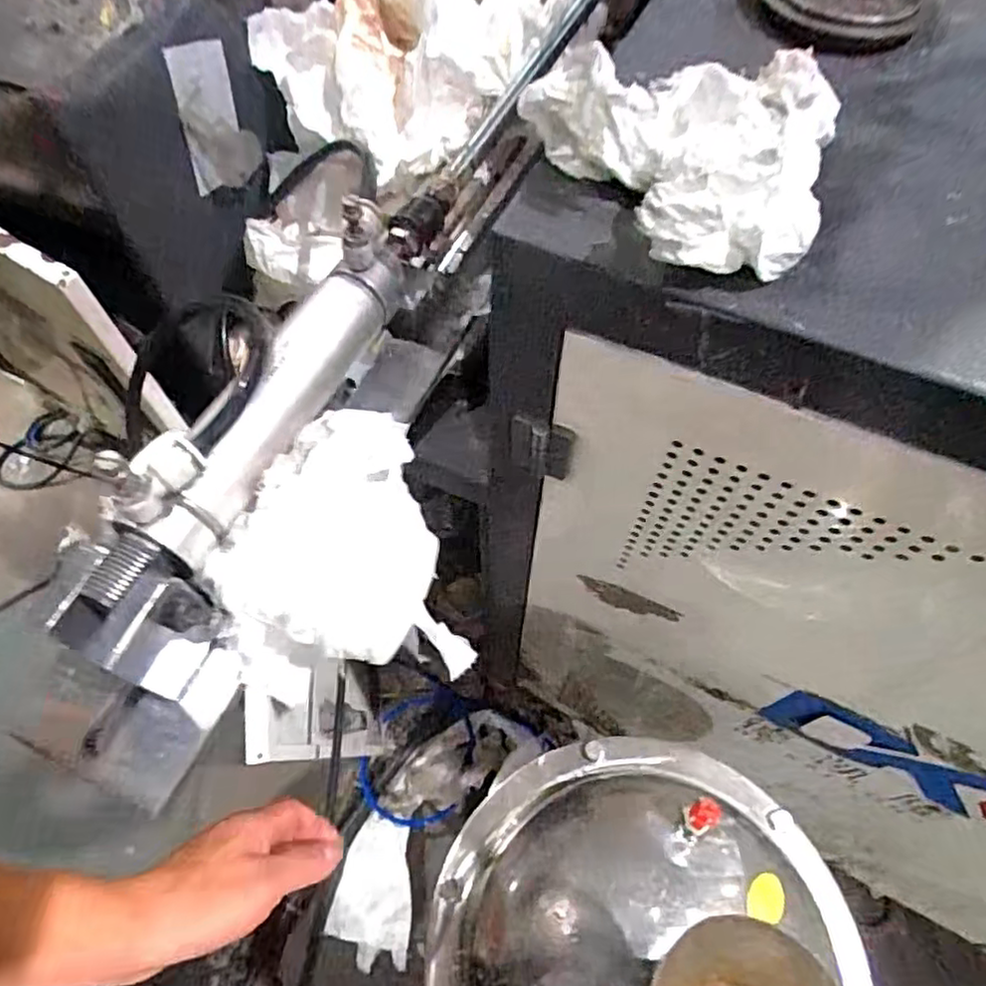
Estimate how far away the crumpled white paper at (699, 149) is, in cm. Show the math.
Edge pixels: (520, 112), (838, 112)
Actual size ≈ 13.0 cm
Size in the image = 838 − 520 = 318 px
Focal length ≈ 670 px
Depth = focal length × actual size ÷ size in the image = 670 × 13.0 ÷ 318 = 27.4 cm
